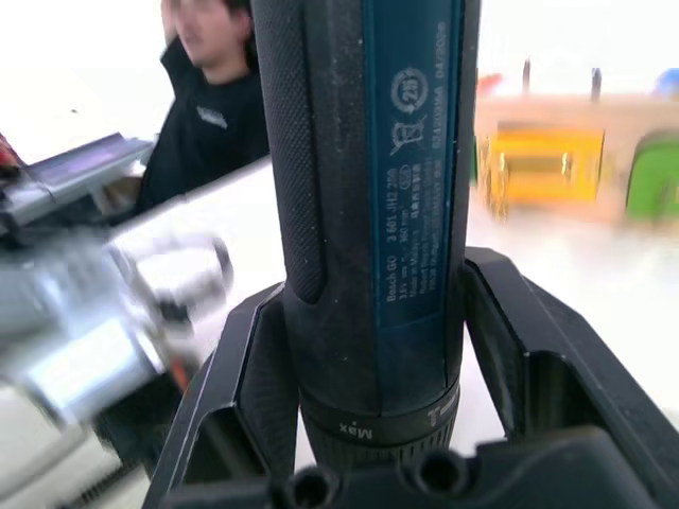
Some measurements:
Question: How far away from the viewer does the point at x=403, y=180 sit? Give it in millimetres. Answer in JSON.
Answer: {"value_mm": 62}

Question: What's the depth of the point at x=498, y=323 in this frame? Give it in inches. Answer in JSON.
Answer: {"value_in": 2.5}

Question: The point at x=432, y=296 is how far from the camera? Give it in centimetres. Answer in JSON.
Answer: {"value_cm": 7.3}

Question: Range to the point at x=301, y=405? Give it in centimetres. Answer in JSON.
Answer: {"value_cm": 8.8}

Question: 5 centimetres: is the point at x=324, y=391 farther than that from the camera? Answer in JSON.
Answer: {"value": true}

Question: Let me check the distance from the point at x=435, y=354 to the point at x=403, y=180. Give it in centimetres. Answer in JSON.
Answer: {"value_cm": 3.4}

